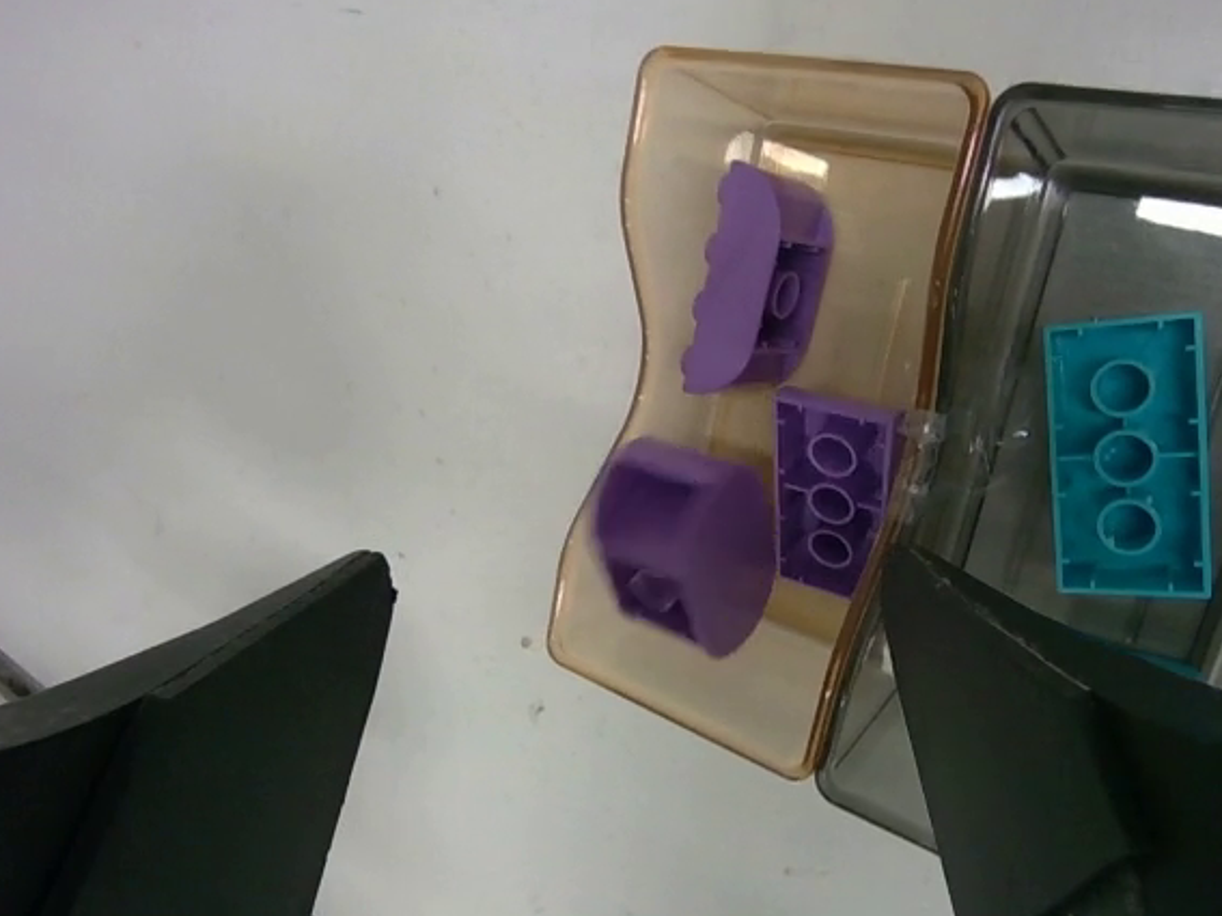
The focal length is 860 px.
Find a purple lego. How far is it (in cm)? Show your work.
Position in the image: (768, 253)
Edge pixels: (739, 381), (783, 179)
Span in pixels = √((783 - 739)² + (381 - 179)²) = 207 px
Actual span ≈ 5.4 cm
Depth = focal length × actual span / span in pixels = 860 × 5.4 / 207 = 22.4 cm
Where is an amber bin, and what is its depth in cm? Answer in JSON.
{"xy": [882, 136], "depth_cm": 23.1}
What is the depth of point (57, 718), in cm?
7.8
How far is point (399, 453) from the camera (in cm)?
34.7
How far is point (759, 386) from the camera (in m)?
0.259
